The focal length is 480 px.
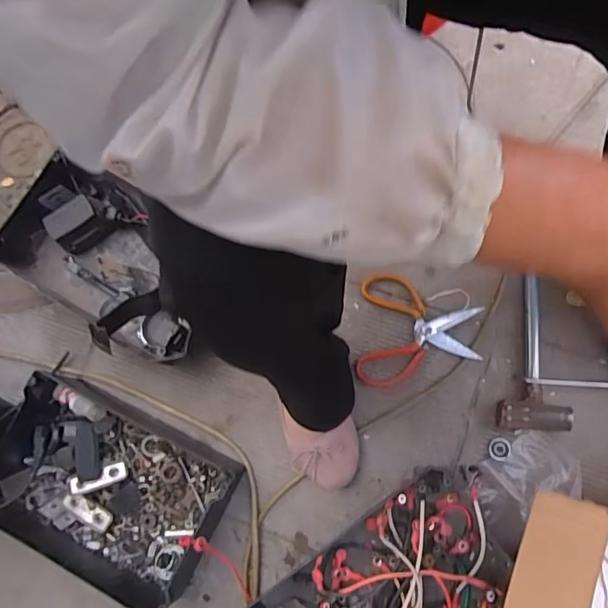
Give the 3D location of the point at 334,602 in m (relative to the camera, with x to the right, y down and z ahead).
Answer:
(0.042, 0.410, 0.619)

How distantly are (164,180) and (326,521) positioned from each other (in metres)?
0.597

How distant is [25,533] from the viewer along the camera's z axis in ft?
2.355

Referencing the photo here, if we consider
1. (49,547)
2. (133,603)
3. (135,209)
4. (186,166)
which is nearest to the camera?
(186,166)

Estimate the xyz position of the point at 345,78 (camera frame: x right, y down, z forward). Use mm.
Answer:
(17, -86, 192)

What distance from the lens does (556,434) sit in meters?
0.636

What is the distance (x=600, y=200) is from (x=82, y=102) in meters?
0.214

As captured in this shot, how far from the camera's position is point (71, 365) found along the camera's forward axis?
80.7cm

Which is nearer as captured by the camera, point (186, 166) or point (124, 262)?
point (186, 166)

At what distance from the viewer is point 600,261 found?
202mm

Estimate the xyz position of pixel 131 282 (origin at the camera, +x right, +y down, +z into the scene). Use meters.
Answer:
(-0.268, -0.031, 0.805)

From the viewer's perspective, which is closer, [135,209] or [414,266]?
[414,266]

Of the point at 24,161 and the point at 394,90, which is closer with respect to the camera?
the point at 394,90

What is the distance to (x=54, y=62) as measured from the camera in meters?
0.195

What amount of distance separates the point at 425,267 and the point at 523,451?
312mm

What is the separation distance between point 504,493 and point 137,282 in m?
0.643

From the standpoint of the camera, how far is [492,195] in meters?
0.200

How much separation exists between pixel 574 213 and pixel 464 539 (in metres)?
0.555

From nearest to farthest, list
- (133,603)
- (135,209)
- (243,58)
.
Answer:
1. (243,58)
2. (133,603)
3. (135,209)

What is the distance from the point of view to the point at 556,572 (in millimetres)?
459

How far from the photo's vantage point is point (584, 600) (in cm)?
46.1

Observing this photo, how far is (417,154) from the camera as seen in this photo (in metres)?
0.190

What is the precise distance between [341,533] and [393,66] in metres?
0.636
